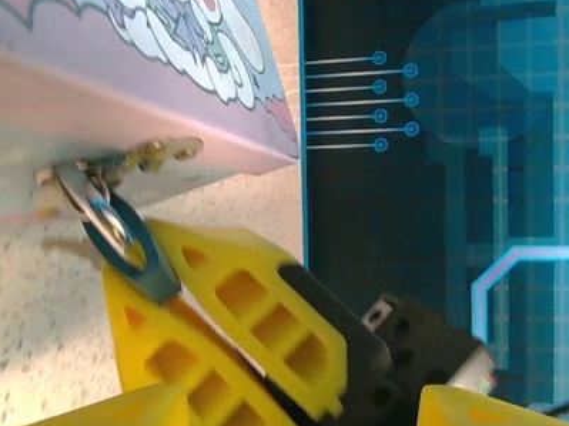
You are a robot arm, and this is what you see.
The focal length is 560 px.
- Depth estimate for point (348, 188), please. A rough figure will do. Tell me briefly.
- 72 centimetres.
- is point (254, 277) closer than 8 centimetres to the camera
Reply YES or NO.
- NO
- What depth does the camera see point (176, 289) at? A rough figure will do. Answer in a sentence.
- It's roughly 13 centimetres from the lens.
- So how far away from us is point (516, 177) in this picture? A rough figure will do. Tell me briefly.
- About 67 centimetres.
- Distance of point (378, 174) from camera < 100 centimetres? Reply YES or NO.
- YES
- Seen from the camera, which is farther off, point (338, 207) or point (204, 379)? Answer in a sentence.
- Point (338, 207) is further away.
